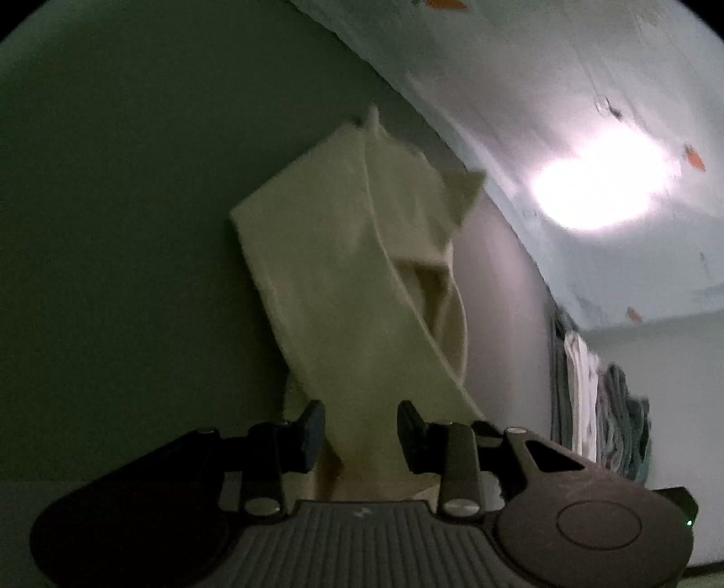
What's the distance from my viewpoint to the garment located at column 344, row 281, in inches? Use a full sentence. The camera is separated from the garment located at column 344, row 281 by 7.8 in.
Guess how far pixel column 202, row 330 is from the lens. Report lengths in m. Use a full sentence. Relative to the camera, pixel column 202, row 330 sits at a depth of 0.185 m.
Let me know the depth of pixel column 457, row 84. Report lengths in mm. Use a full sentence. Looking through the camera, pixel column 457, row 84 is about 381 mm away.
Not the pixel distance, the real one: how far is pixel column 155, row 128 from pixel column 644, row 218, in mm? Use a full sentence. Measured in 3D, the distance from pixel column 155, row 128 to pixel column 644, row 218 is 775 mm.
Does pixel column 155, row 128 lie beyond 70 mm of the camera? yes
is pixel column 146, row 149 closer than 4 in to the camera no
